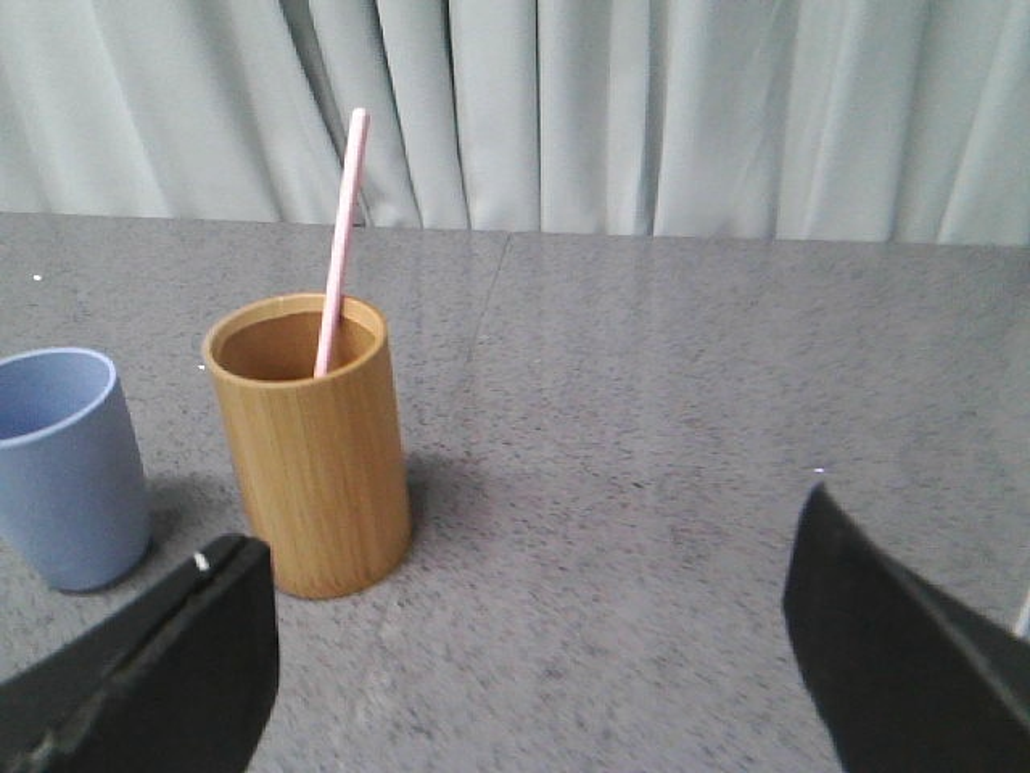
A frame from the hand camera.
Input: Which of the image's two halves, right or left, should you print if you want the blue cup out of the print?
Output: right
Input: If the image centre were the origin and the x-axis pointed left, would the tan bamboo holder near 313,442's x value be positive or negative?
Output: positive
